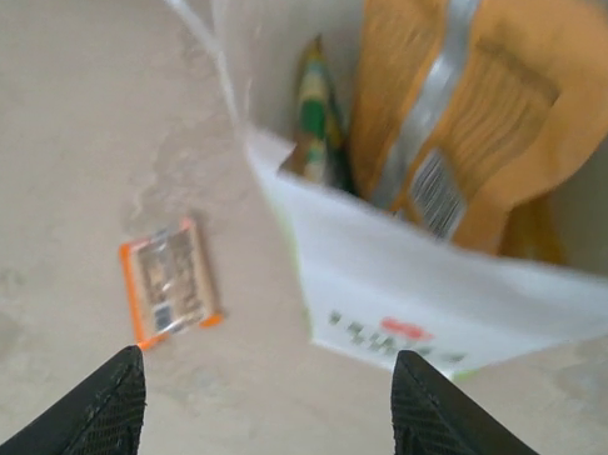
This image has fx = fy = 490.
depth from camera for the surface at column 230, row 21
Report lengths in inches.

around 8.8 in

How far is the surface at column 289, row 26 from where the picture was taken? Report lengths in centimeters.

around 28.6 cm

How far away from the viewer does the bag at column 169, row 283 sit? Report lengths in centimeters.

around 42.1 cm

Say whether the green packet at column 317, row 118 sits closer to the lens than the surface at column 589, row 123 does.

no

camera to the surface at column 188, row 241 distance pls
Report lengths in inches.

around 17.1 in

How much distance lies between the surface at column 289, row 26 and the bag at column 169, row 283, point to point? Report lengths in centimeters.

around 24.0 cm

